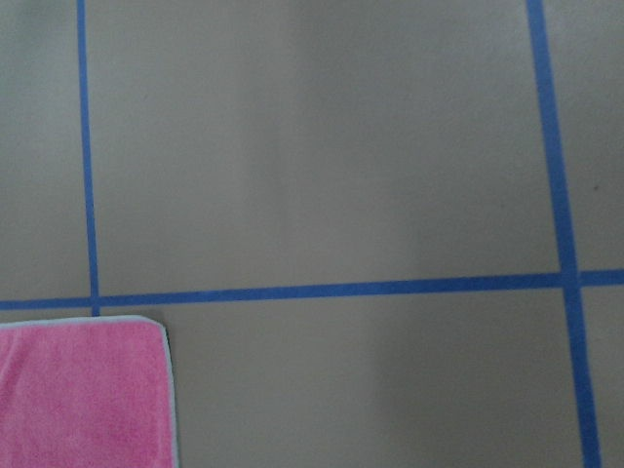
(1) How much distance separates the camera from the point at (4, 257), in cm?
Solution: 47.4 cm.
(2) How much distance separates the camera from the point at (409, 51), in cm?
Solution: 33.1 cm.
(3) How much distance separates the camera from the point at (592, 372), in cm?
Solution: 28.1 cm.
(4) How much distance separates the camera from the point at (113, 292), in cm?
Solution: 42.0 cm.
